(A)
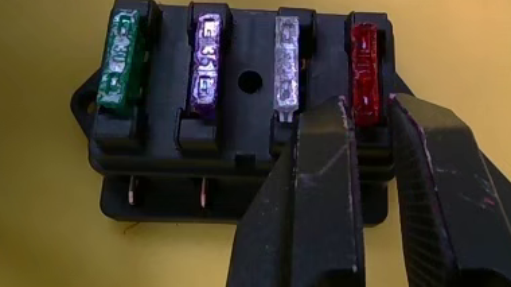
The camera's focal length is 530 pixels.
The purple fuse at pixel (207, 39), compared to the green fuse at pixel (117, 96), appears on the right side in the image.
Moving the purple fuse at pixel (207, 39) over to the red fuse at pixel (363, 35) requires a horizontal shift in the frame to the right.
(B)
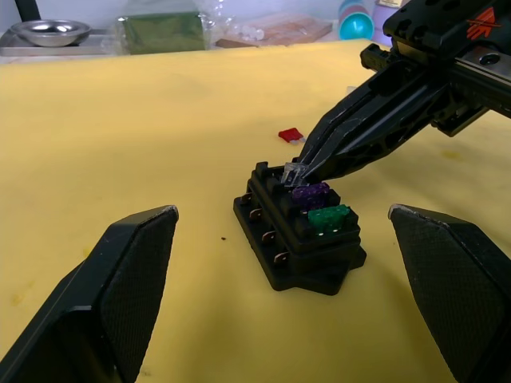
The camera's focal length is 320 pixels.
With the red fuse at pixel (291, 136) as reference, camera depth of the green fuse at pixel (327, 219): closer.
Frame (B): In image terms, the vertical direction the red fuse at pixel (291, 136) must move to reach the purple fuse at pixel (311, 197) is down.
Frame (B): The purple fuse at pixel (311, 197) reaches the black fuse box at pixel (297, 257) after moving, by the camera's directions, 8 millimetres left, 27 millimetres down and 10 millimetres back.
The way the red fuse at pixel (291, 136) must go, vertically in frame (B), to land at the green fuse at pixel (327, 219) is down.
